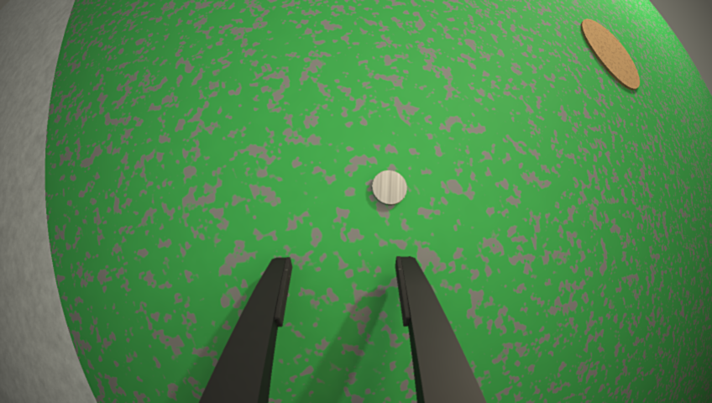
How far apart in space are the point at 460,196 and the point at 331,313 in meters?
0.094

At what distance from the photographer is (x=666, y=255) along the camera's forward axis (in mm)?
170

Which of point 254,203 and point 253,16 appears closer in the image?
point 254,203

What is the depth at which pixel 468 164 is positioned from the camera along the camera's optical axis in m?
0.166

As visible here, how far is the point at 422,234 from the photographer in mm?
153

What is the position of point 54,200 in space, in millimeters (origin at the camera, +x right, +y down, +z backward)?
(-217, -1, -133)

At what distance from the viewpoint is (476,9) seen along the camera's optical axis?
0.207m

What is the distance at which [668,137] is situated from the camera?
21.2 cm

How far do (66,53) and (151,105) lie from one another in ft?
0.561

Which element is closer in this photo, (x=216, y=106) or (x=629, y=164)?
(x=216, y=106)

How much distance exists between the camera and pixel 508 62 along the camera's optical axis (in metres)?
0.193

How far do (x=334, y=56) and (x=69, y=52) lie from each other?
0.895ft

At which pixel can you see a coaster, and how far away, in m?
(610, 54), 0.222 m

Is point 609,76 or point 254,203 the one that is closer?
point 254,203

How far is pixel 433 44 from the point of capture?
0.188 m

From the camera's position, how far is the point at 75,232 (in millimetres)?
131

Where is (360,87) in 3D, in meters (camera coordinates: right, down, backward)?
(0.003, -0.070, -0.172)

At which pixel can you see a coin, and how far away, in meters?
(389, 187), 0.155 meters

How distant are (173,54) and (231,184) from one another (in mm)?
119
